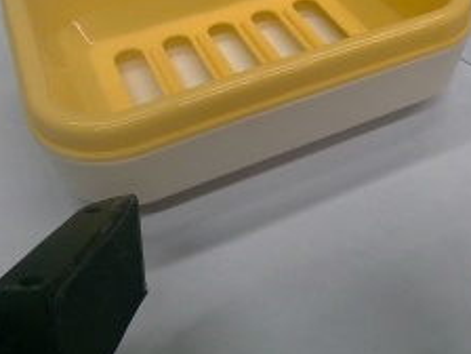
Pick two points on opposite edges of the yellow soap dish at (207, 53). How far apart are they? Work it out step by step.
Physical size ≈ 12.0 cm
Opposite edges: (17, 72), (451, 72)
Apparent size = 451 − 17 = 434 px
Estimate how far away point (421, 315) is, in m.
0.112
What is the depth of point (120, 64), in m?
0.162
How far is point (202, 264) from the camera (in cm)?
12.2
